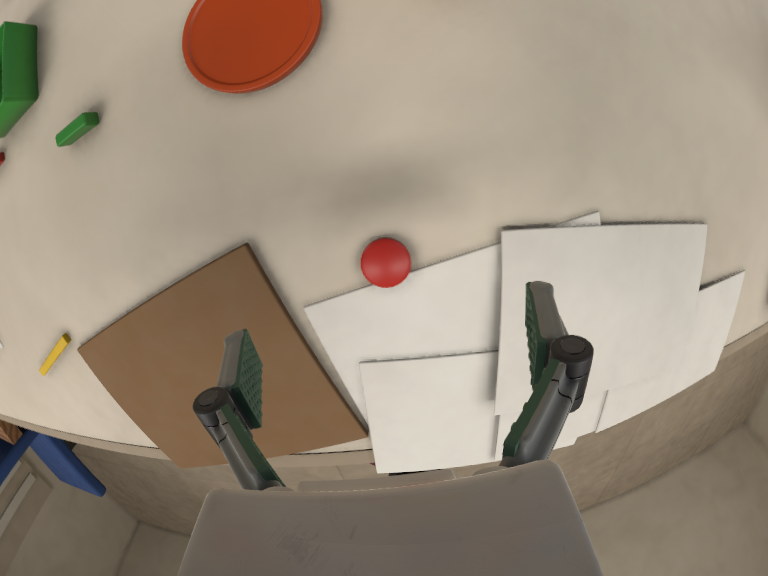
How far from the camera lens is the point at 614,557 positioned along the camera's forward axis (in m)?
1.438

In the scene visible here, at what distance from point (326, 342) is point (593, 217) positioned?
0.240 m

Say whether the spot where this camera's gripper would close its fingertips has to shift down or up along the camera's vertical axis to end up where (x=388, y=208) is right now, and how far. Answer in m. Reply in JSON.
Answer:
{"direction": "up", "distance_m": 0.074}

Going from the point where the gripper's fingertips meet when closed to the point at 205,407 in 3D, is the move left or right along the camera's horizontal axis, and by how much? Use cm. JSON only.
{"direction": "left", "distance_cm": 6.6}

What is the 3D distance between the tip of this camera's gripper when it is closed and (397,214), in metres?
0.097

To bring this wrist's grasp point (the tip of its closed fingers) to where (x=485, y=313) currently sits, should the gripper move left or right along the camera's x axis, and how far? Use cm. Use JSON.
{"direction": "right", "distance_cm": 8.0}

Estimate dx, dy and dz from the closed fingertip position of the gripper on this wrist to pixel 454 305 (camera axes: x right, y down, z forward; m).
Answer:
(0.054, -0.006, 0.092)

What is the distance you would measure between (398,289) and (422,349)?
0.059 meters

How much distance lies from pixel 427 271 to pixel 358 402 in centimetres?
14.2

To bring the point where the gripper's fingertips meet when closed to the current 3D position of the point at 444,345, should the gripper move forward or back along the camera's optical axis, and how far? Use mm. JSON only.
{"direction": "forward", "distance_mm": 108}

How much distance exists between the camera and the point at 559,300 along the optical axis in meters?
0.238

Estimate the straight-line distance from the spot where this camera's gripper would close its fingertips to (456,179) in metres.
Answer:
0.119

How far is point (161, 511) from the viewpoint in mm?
1994

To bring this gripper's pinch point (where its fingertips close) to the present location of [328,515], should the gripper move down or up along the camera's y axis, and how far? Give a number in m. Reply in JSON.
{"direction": "down", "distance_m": 0.023}

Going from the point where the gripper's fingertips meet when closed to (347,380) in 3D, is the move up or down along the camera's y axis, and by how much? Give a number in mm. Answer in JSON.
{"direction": "down", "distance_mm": 62}

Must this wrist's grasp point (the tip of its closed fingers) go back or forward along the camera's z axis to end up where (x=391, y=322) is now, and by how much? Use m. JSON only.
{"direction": "forward", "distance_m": 0.098}

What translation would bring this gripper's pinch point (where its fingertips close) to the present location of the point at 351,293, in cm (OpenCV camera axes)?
(-2.5, -1.5, 8.8)

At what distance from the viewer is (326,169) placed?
0.686ft

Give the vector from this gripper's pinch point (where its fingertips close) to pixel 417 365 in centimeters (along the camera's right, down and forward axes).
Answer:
(2.7, 4.6, 11.3)

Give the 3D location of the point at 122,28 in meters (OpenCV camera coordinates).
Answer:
(-0.217, -0.215, 0.146)
